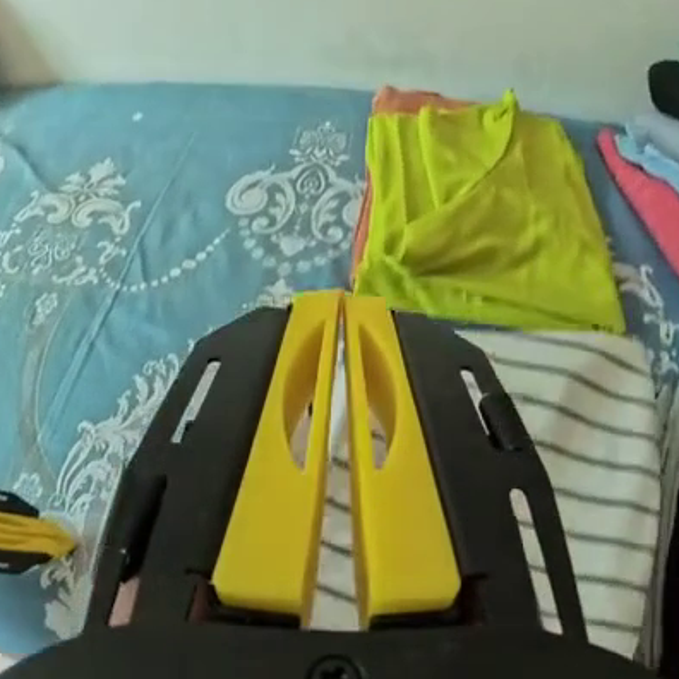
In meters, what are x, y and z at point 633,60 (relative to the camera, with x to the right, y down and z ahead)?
(0.537, -0.497, 0.690)

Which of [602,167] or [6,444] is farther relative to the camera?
[602,167]

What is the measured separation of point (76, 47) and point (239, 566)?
4.032 feet

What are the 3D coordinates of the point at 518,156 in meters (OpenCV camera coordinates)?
(0.254, -0.255, 0.625)

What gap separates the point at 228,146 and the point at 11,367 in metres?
0.49

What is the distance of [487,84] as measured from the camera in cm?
80.9

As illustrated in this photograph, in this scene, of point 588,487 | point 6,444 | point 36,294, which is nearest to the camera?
point 588,487

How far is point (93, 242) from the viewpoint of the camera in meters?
0.66

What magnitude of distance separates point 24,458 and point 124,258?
308 mm

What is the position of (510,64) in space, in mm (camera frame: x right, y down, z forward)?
(314, -499, 764)

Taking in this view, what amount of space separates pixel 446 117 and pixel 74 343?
0.60 metres

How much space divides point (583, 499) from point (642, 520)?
0.145 ft

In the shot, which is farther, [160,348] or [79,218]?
[79,218]

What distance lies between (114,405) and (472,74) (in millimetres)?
812

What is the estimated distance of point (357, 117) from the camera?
80.6 cm

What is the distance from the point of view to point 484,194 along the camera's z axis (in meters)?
0.57

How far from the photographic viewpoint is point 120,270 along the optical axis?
2.065ft

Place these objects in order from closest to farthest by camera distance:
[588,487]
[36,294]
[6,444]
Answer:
[588,487], [6,444], [36,294]

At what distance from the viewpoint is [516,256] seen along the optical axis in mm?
558

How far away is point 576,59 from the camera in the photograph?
722 millimetres

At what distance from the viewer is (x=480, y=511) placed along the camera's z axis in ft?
0.23

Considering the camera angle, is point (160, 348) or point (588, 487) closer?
point (588, 487)

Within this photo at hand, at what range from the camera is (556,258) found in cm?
56.3
